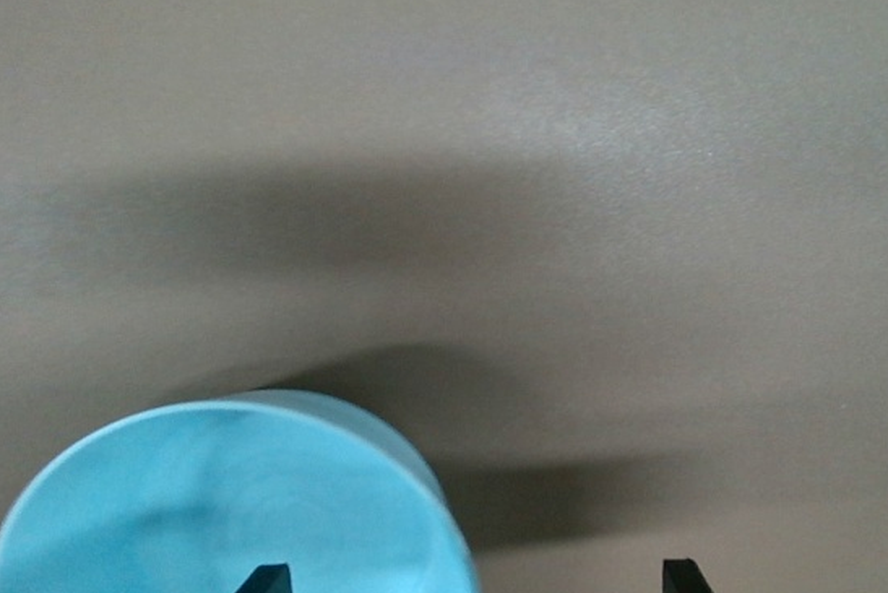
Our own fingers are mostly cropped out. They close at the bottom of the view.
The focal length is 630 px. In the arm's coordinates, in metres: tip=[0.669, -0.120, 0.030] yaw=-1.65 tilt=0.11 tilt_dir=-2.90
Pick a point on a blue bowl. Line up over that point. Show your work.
Blue bowl: pixel (143, 527)
Going straight down, the gripper lands at: (481, 505)
Offset right in the picture ≈ -0.104 m
Offset up in the picture ≈ 0.000 m
Picture right, in the arm's axes = (cos(yaw), sin(yaw)) = (cos(-1.65), sin(-1.65)) = (-0.079, -0.997)
Picture up, in the arm's axes = (-sin(yaw), cos(yaw)) = (0.997, -0.079)
Move = offset right × picture right + offset up × picture up = -0.104 × (-0.079, -0.997) + 0.000 × (0.997, -0.079) = (0.008, 0.104) m
New position = tip + move = (0.669, -0.120) + (0.008, 0.104) = (0.677, -0.016) m
Length of the move = √(0.008² + 0.104²) = 0.104 m
Lined up to begin with (within 0.02 m)? 0.104 ≥ 0.02, so no
